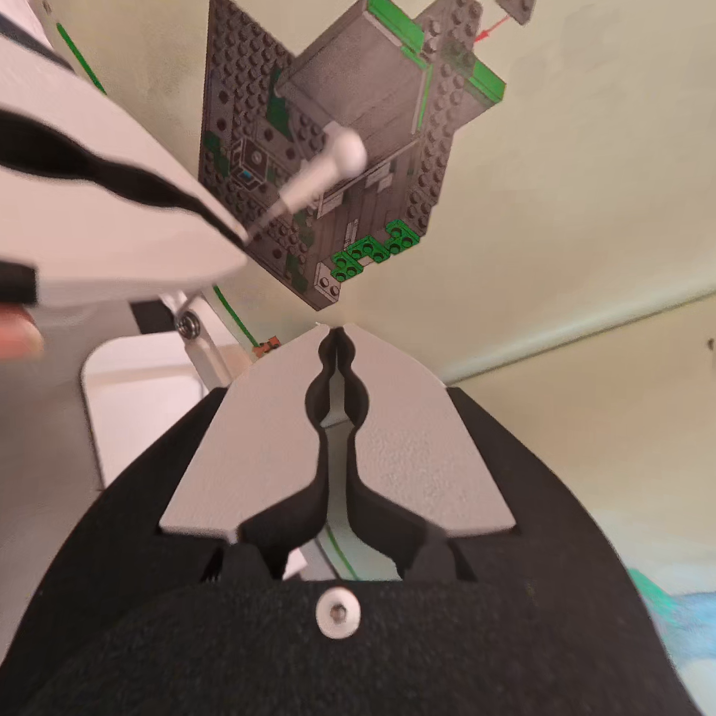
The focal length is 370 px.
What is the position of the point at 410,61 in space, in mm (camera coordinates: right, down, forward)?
(15, -84, 104)

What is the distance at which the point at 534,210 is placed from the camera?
0.102 meters

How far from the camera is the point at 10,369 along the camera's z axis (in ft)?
0.767

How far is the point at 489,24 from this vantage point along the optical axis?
0.097m

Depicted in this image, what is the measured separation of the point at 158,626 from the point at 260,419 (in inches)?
1.70

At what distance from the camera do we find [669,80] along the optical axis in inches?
3.44

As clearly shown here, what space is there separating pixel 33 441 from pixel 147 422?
2.67 inches

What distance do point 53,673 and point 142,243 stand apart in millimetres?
80

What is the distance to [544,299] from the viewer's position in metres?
0.110

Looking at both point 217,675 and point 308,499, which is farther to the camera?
point 308,499

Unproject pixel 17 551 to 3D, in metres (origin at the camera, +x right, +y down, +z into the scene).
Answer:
(-0.210, 0.119, 0.220)

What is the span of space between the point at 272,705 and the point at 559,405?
0.115 meters

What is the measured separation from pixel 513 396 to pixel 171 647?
0.115 meters

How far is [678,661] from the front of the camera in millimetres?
141

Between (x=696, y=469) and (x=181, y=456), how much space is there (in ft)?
0.479

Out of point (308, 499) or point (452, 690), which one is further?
point (308, 499)

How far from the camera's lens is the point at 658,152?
0.300 feet

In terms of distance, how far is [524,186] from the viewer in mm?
102

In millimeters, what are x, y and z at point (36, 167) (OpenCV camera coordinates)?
(-80, -47, 87)

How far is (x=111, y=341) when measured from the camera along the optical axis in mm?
270
